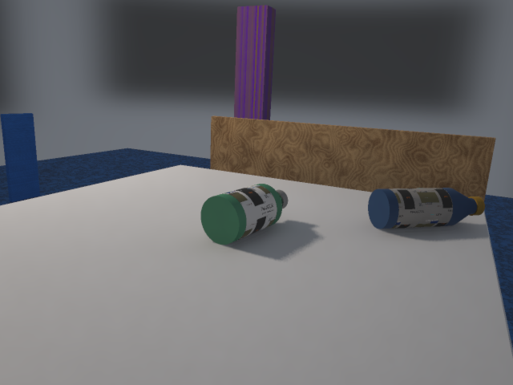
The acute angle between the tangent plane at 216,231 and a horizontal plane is 90 deg.
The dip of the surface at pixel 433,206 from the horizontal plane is 71 deg.
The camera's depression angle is 14 deg.
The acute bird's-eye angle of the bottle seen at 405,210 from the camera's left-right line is 14 deg.
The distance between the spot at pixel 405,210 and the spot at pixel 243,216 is 24.2 cm.
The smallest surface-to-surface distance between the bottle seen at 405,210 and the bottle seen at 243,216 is 12.6 cm.
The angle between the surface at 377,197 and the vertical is 0 deg.
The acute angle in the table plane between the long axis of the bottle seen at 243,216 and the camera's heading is 34 deg.
